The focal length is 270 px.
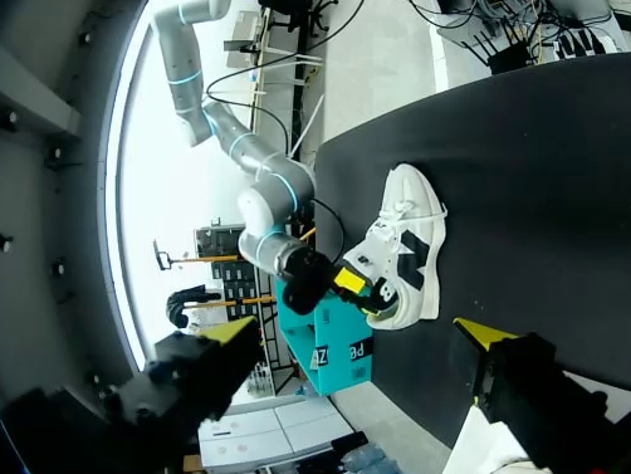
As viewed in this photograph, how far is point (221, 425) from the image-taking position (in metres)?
2.587

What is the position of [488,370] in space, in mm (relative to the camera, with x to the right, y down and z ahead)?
(52, 42, 61)

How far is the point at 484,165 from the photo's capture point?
12.43 inches

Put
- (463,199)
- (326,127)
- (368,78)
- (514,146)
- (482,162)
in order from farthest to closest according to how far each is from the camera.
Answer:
(326,127), (368,78), (463,199), (482,162), (514,146)

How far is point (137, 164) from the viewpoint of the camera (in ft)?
8.718

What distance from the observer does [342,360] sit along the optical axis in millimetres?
618

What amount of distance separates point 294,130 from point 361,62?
5.200 feet

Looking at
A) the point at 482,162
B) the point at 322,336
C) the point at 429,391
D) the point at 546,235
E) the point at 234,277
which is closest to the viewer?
the point at 546,235

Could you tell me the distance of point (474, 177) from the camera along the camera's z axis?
0.336 metres

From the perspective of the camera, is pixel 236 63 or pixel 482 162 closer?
pixel 482 162

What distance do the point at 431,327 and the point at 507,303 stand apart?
0.176 m

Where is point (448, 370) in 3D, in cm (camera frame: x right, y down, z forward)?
(23.7, 25.2, 40.2)

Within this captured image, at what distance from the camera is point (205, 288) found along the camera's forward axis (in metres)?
2.733

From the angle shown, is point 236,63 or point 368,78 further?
point 236,63

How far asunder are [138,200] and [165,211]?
15.78 inches

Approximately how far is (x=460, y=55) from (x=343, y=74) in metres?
1.433

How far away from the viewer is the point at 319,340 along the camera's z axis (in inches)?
23.00

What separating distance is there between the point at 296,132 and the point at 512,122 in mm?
3388

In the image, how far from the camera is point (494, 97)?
276 mm

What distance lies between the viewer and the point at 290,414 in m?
2.868

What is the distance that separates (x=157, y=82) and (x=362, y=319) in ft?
12.003

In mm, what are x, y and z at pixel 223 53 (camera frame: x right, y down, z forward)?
(-1349, -2437, 2802)

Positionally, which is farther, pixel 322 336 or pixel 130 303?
pixel 130 303
